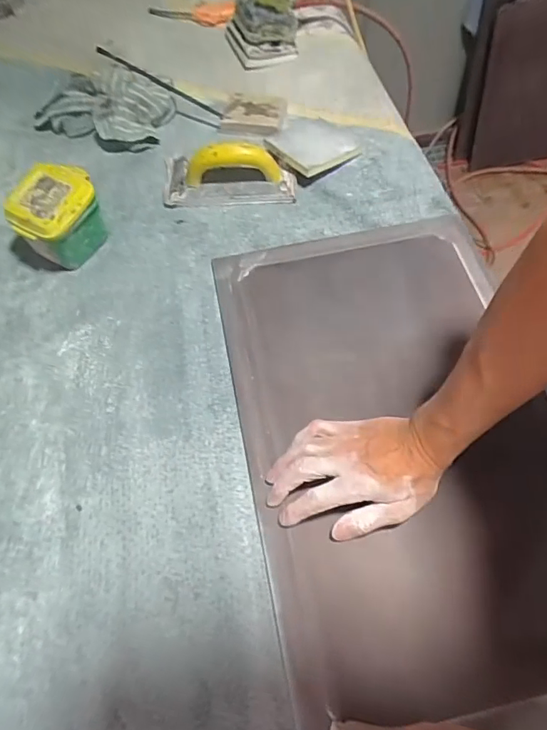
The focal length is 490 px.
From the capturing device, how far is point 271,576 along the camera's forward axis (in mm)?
469

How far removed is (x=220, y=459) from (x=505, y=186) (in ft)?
5.538

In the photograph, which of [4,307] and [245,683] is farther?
[4,307]

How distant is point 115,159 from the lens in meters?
0.787

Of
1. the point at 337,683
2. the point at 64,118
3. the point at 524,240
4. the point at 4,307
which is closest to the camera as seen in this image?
the point at 337,683

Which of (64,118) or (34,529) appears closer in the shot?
(34,529)

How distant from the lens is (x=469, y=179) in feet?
5.720

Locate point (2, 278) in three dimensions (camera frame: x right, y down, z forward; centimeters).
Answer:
(-37.6, -12.0, 68.4)

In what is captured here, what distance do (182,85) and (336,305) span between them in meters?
0.502

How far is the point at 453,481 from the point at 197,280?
39.7 cm

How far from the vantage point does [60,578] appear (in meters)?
0.485

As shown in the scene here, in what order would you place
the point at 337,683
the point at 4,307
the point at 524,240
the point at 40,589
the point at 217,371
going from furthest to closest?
the point at 524,240 > the point at 4,307 > the point at 217,371 > the point at 40,589 > the point at 337,683

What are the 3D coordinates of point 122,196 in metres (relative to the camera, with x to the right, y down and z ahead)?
(-0.224, -0.252, 0.734)

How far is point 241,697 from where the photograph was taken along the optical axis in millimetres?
433

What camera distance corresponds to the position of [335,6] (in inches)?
37.43

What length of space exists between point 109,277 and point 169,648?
17.75 inches

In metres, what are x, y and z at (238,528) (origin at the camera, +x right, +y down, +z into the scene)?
(-0.035, 0.165, 0.498)

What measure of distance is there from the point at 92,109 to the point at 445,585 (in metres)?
0.828

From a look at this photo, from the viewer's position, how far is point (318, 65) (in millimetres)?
896

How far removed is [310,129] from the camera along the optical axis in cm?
75.5

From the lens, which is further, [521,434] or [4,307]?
[4,307]

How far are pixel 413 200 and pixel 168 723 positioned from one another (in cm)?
67.5

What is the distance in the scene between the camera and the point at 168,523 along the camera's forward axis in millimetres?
503
